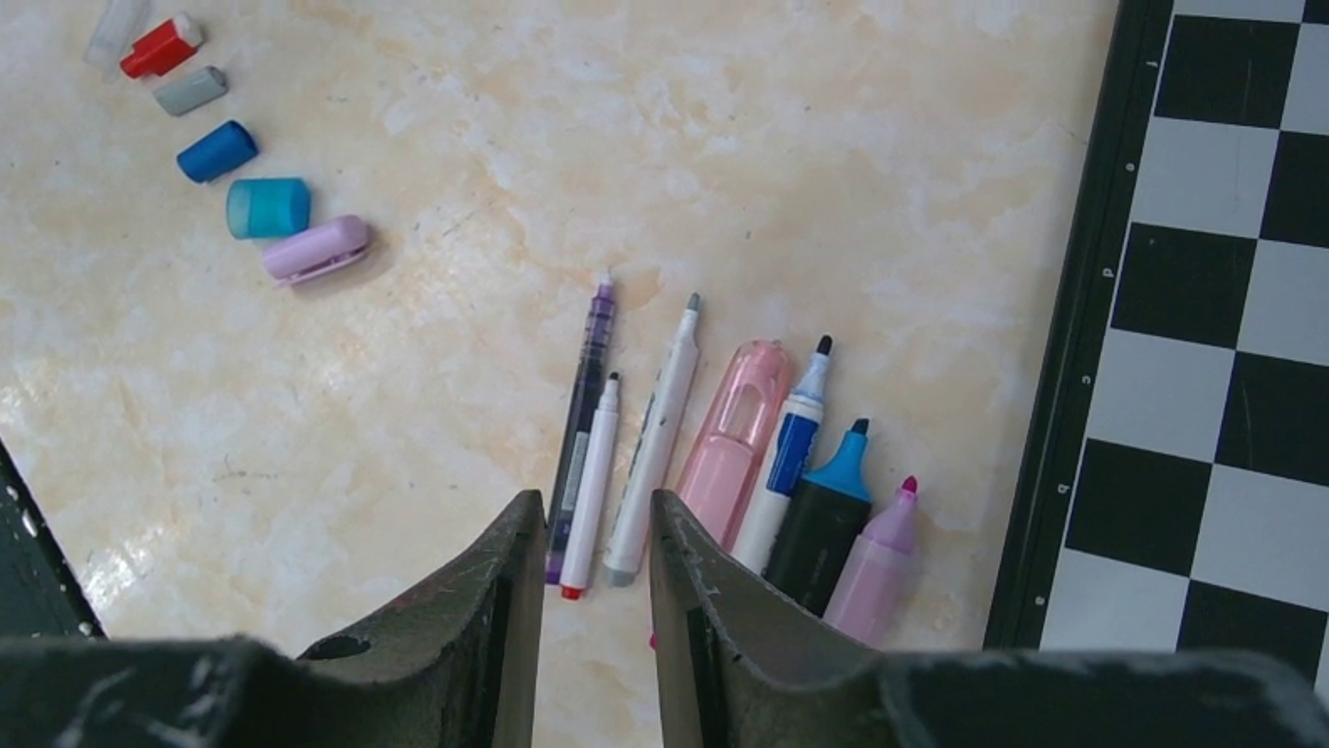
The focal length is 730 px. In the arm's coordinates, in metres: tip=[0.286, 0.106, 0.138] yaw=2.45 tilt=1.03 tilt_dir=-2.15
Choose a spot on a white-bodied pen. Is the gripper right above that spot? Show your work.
White-bodied pen: pixel (802, 412)
Where the gripper would land: (669, 512)
Offset right in the picture ≈ 0.049 m
Offset up in the picture ≈ 0.034 m
Picture right, in the arm's axes = (cos(yaw), sin(yaw)) = (cos(2.45), sin(2.45)) = (-0.770, 0.638)
Picture up, in the arm's axes = (-sin(yaw), cos(yaw)) = (-0.638, -0.770)
Move = offset right × picture right + offset up × picture up = 0.049 × (-0.770, 0.638) + 0.034 × (-0.638, -0.770) = (-0.059, 0.005) m
New position = tip + move = (0.286, 0.106) + (-0.059, 0.005) = (0.227, 0.111) m
Distance to move = √((-0.059)² + 0.005²) = 0.059 m
Lined up (within 0.02 m)? 0.059 ≥ 0.02, so no
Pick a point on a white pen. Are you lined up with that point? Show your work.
White pen: pixel (672, 382)
Where the gripper would land: (669, 512)
Offset right in the picture ≈ 0.004 m
Offset up in the picture ≈ 0.047 m
Picture right, in the arm's axes = (cos(yaw), sin(yaw)) = (cos(2.45), sin(2.45)) = (-0.770, 0.638)
Picture up, in the arm's axes = (-sin(yaw), cos(yaw)) = (-0.638, -0.770)
Move = offset right × picture right + offset up × picture up = 0.004 × (-0.770, 0.638) + 0.047 × (-0.638, -0.770) = (-0.033, -0.034) m
New position = tip + move = (0.286, 0.106) + (-0.033, -0.034) = (0.253, 0.072) m
Distance to move = √((-0.033)² + (-0.034)²) = 0.047 m
Lined up (within 0.02 m)? 0.047 ≥ 0.02, so no
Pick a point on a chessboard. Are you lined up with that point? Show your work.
Chessboard: pixel (1168, 533)
Where the gripper would land: (669, 512)
Offset right in the picture ≈ 0.156 m
Offset up in the picture ≈ -0.007 m
Picture right, in the arm's axes = (cos(yaw), sin(yaw)) = (cos(2.45), sin(2.45)) = (-0.770, 0.638)
Picture up, in the arm's axes = (-sin(yaw), cos(yaw)) = (-0.638, -0.770)
Move = offset right × picture right + offset up × picture up = 0.156 × (-0.770, 0.638) + (-0.007) × (-0.638, -0.770) = (-0.116, 0.105) m
New position = tip + move = (0.286, 0.106) + (-0.116, 0.105) = (0.170, 0.211) m
Distance to move = √((-0.116)² + 0.105²) = 0.156 m
Lined up (within 0.02 m)? 0.156 ≥ 0.02, so no
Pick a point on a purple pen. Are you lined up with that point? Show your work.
Purple pen: pixel (604, 303)
Where the gripper would land: (669, 512)
Offset right in the picture ≈ -0.023 m
Offset up in the picture ≈ 0.080 m
Picture right, in the arm's axes = (cos(yaw), sin(yaw)) = (cos(2.45), sin(2.45)) = (-0.770, 0.638)
Picture up, in the arm's axes = (-sin(yaw), cos(yaw)) = (-0.638, -0.770)
Move = offset right × picture right + offset up × picture up = -0.023 × (-0.770, 0.638) + 0.080 × (-0.638, -0.770) = (-0.033, -0.076) m
New position = tip + move = (0.286, 0.106) + (-0.033, -0.076) = (0.253, 0.030) m
Distance to move = √((-0.033)² + (-0.076)²) = 0.083 m
Lined up (within 0.02 m)? 0.083 ≥ 0.02, so no
